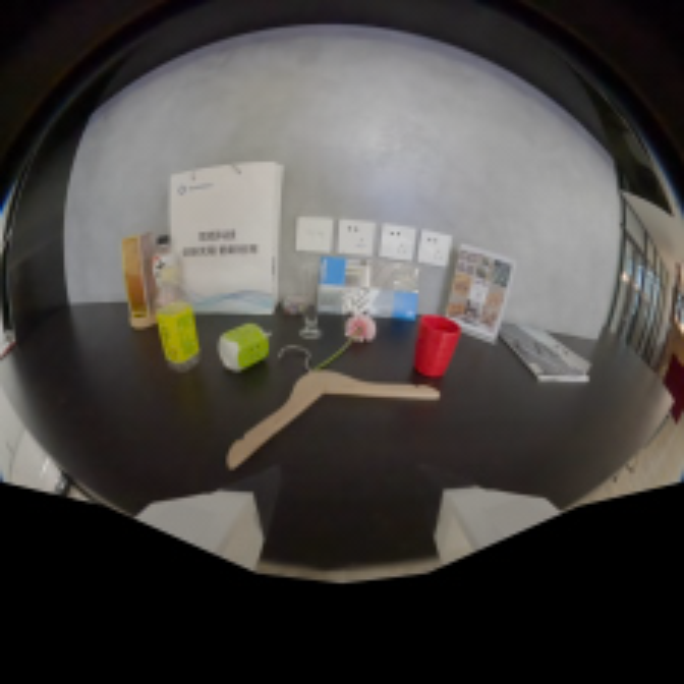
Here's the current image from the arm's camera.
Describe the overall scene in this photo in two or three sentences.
A wide fisheye view shows a dark tabletop against a grey wall, with an assortment of everyday items spread across it. These include a clothes hanger, a cup, a flower, a paper bag, magazines and several containers. Wall sockets sit in a row behind the items, and two pale gripper parts show at the bottom edge.

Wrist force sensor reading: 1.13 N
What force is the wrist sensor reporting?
1.13 N

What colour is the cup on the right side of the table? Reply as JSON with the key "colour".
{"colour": "red"}

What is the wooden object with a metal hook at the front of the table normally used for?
Hanging up clothes

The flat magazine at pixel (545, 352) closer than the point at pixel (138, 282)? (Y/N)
N

